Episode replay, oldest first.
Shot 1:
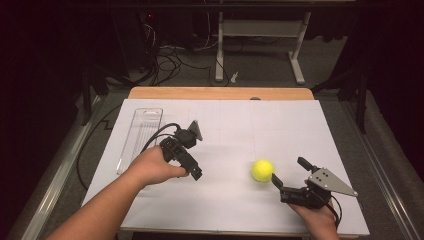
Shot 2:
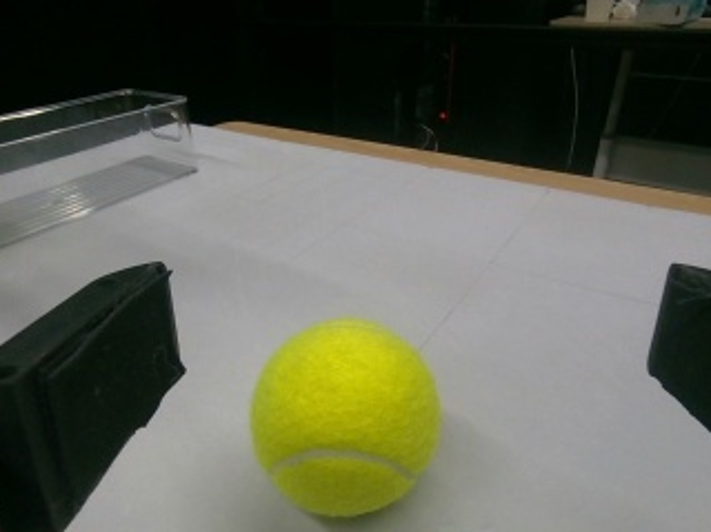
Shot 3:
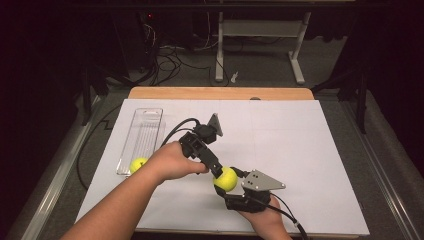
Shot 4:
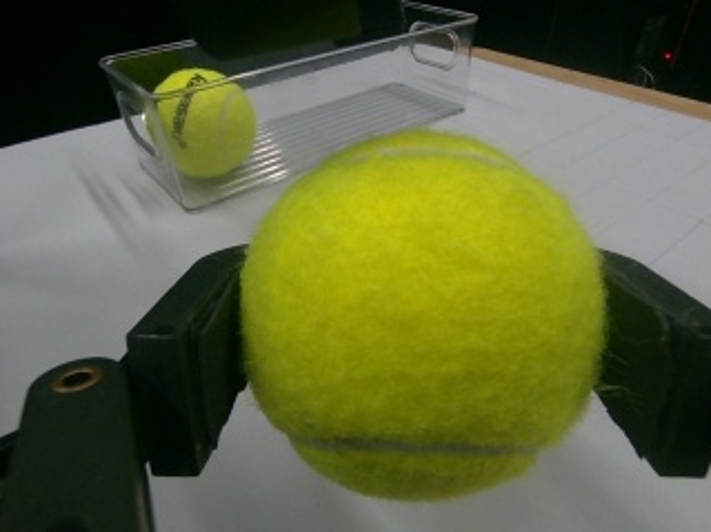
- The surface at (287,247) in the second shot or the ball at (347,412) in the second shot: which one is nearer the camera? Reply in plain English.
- The ball at (347,412) in the second shot.
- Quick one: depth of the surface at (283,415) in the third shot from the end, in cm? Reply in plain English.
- About 14.8 cm from the camera.
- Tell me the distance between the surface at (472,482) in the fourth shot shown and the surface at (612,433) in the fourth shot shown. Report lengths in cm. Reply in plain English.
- Roughly 13.0 cm.
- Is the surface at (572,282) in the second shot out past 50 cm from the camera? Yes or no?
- No
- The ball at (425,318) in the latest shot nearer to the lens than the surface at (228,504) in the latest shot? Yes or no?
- Yes
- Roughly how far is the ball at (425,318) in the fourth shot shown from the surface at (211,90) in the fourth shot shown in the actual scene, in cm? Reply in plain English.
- Somewhere around 25.1 cm.
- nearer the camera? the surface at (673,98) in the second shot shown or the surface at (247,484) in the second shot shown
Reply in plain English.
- the surface at (247,484) in the second shot shown
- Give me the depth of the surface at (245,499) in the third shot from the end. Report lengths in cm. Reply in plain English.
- Around 18.2 cm.
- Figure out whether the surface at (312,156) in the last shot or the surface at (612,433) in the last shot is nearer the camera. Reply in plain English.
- The nearer one is the surface at (612,433) in the last shot.
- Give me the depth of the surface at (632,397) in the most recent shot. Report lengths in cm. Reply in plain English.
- Estimated at 7.3 cm.
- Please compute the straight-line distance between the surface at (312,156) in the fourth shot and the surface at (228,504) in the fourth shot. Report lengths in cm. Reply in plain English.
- It comes to 23.1 cm.
